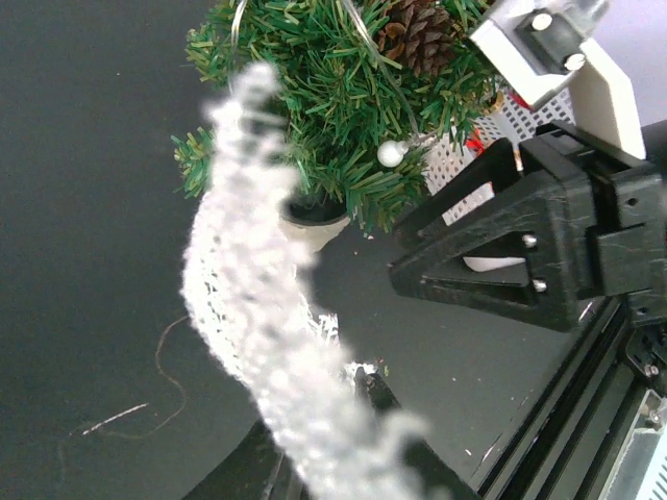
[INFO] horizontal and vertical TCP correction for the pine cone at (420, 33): Right 38 mm, then up 82 mm.
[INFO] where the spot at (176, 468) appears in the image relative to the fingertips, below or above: Below.
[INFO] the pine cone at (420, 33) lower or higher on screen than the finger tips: Higher.
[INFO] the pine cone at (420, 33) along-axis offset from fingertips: 151 mm.
